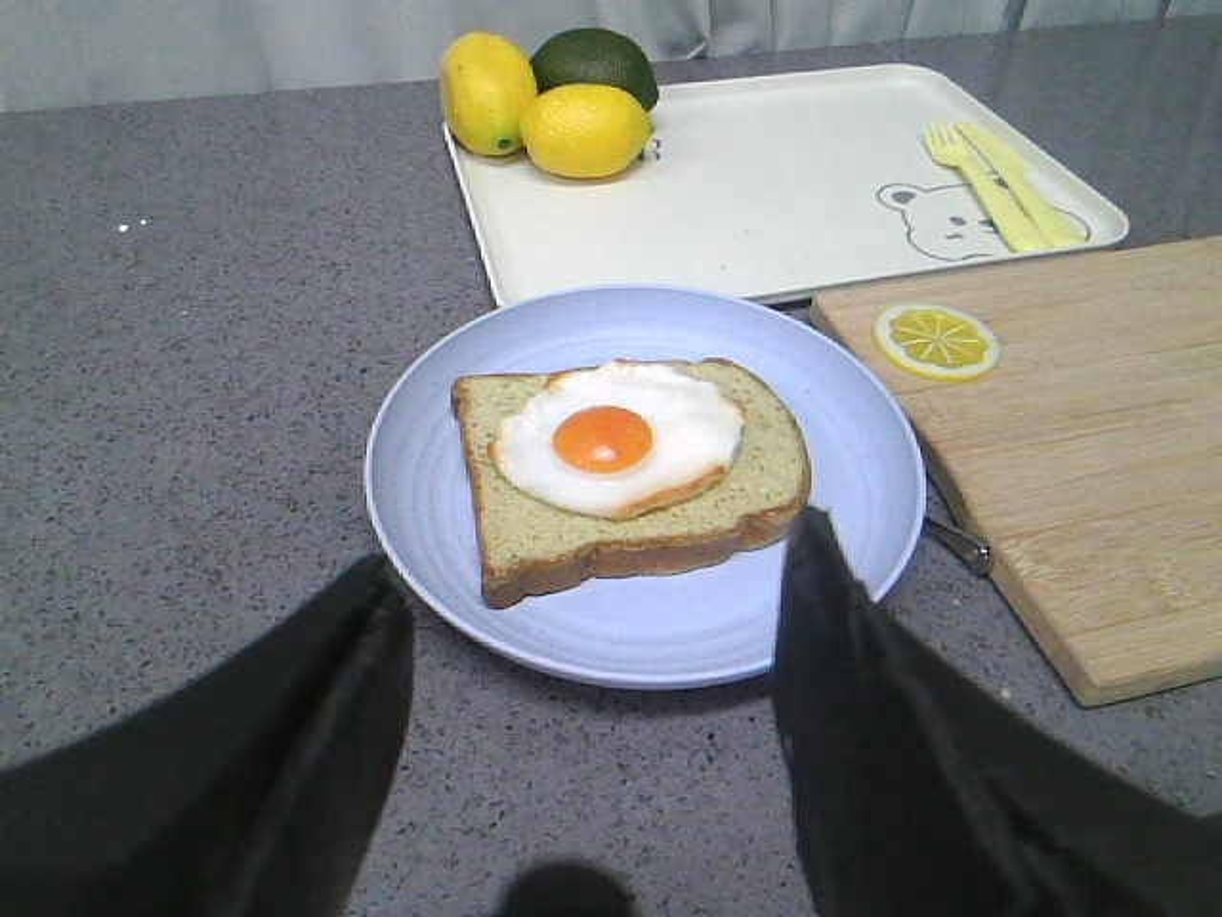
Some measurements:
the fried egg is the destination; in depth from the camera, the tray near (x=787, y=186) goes closer
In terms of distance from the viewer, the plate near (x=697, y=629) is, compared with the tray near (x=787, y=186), closer.
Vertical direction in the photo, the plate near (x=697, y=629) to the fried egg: up.
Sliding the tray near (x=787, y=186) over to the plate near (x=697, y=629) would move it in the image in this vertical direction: down.
